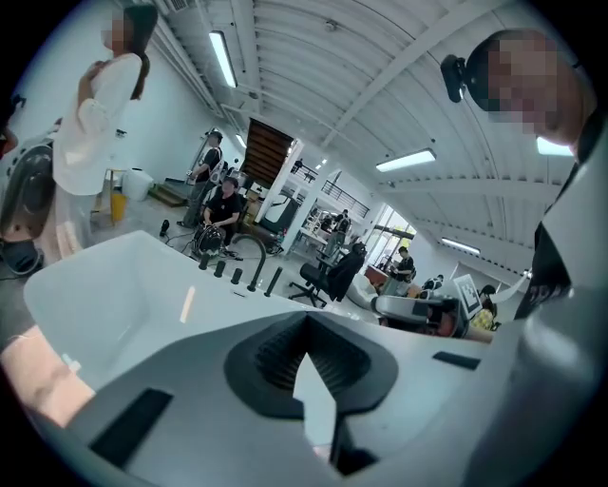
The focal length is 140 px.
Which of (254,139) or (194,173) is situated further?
(254,139)

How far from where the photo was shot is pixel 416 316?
13.7 centimetres

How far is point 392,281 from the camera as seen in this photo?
263.5cm

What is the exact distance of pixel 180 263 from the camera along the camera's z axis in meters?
0.575

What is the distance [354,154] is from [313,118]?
1.117m

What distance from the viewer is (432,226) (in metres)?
2.965

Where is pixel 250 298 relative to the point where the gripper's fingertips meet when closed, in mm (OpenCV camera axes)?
(-286, 228, 561)

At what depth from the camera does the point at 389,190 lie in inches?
109.36

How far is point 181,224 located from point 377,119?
3.175 metres

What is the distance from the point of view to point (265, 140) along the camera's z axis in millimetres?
3005

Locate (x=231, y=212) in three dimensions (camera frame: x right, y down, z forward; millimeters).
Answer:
(-1023, -415, 1827)

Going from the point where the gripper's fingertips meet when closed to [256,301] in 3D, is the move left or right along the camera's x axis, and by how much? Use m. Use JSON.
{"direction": "left", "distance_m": 0.258}

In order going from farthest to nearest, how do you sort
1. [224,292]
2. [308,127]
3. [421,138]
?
1. [308,127]
2. [421,138]
3. [224,292]

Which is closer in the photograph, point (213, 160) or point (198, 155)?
point (213, 160)

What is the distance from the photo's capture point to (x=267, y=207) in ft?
10.453

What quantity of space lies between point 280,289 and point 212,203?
5.019 feet

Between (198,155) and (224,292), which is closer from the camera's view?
(224,292)

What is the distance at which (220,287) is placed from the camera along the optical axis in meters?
0.626

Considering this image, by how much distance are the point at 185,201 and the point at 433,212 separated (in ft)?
17.665

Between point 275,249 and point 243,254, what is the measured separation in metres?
0.691

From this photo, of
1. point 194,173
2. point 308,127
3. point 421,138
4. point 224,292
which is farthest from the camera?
point 308,127

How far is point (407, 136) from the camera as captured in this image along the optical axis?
1.390m

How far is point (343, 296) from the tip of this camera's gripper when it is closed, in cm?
157.9

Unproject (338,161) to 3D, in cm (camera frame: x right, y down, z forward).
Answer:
(71.6, -175.9, 280.8)

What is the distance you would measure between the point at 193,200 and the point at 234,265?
3.952 feet

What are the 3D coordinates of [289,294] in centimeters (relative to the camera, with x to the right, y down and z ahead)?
(-21.0, 67.2, 178.8)

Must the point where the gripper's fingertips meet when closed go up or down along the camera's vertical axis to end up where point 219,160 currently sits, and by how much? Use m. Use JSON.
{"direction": "up", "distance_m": 1.238}
